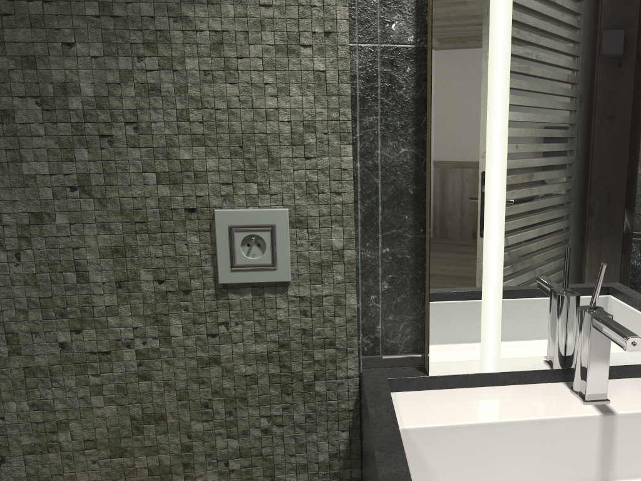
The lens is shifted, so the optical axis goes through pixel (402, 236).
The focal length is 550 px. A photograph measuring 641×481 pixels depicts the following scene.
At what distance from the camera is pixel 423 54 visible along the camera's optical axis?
3.07 ft

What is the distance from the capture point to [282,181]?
3.09 ft

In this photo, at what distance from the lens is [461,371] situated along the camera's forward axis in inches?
39.3

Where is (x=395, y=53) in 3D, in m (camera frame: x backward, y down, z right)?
(-0.93, -0.31, -0.01)

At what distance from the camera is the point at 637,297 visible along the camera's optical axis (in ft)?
3.34

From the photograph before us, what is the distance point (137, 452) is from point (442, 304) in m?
0.61

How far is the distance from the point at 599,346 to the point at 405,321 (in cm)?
34

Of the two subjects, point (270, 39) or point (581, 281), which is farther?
point (581, 281)

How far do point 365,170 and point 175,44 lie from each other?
37 centimetres

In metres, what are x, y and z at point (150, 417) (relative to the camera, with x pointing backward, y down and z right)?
(-0.98, 0.32, -0.45)

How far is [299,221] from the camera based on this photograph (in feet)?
3.13

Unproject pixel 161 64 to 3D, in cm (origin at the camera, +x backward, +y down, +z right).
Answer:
(-88, -28, -39)

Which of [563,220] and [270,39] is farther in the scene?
[563,220]

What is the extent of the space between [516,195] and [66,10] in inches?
30.7

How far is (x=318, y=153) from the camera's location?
0.94 meters

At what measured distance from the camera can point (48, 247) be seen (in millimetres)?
908

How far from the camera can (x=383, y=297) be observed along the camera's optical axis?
1.00 m

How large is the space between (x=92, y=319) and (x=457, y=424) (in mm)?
641

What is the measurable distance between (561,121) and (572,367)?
0.45m

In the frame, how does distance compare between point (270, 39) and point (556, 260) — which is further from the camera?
point (556, 260)

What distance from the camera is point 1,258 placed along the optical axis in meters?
0.90
